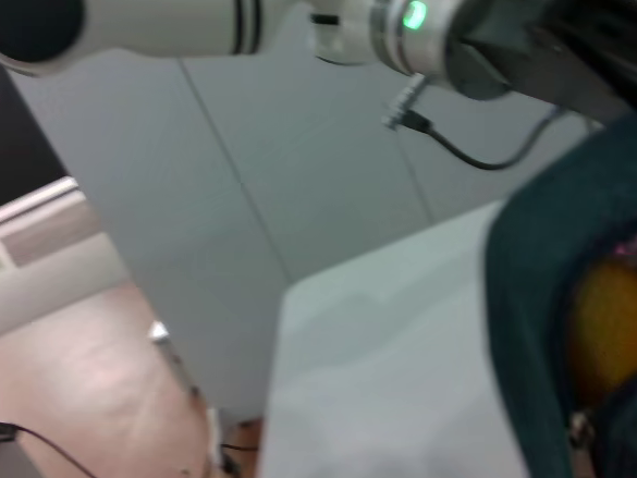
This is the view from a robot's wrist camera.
Query: Between the point at x=44, y=426 and the point at x=186, y=43, which is further from where the shot was taken? Reply in plain English.
Result: From the camera's viewpoint, the farther of the point at x=186, y=43 and the point at x=44, y=426 is the point at x=44, y=426.
Query: Work out how far the point at x=119, y=77 is from the camera's viewpoint. No need to be exact. Reply in plain English.
Result: Seen from the camera, the point at x=119, y=77 lies at a depth of 151 centimetres.
Query: Quick check: how far is the point at x=44, y=426 from the point at x=356, y=242? No need to be exact. Reply in plain English.
Result: distance from the point at x=44, y=426 to the point at x=356, y=242 is roughly 172 centimetres
Query: The point at x=133, y=225 and the point at x=119, y=77: distance? No need to be exact. Reply in plain English.
Result: Measured in 3D, the distance from the point at x=133, y=225 to the point at x=119, y=77 is 39 centimetres.
Query: the camera and the point at x=356, y=242 less than 240 centimetres apart?
Result: Yes.
